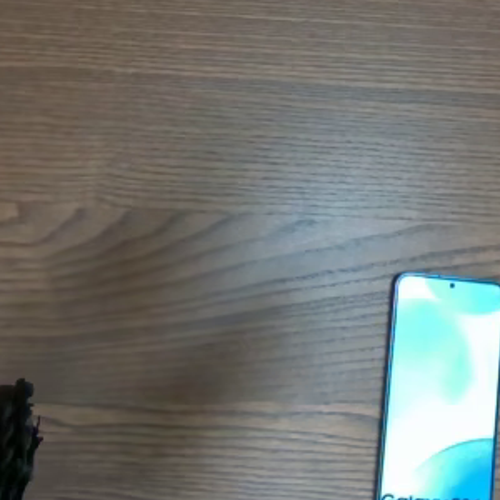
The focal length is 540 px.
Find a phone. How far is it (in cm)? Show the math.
Position in the image: (445, 344)
Edges: (386, 396), (498, 404)
Span in pixels = √((498 − 386)² + (404 − 396)²) = 112 px
Physical span ≈ 7.4 cm
Distance = focal length × physical span ÷ span in pixels = 540 × 7.4 ÷ 112 = 35.7 cm
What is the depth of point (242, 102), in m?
0.358
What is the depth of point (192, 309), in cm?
34.3
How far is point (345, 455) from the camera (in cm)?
34.6
